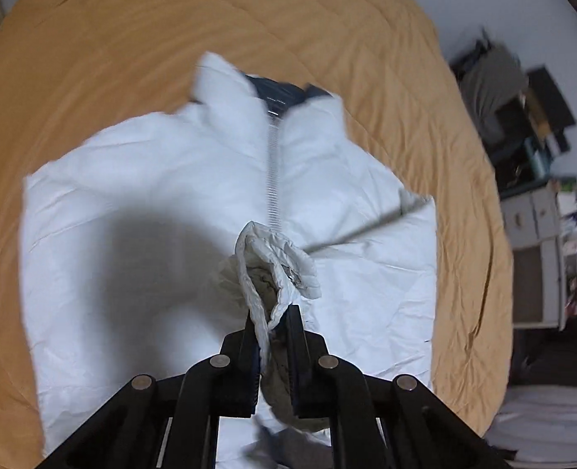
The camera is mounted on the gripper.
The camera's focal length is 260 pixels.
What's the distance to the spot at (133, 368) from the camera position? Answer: 179 mm
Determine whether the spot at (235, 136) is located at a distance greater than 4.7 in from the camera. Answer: yep
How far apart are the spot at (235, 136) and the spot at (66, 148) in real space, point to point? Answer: 210 mm
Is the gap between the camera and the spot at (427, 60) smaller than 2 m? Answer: yep
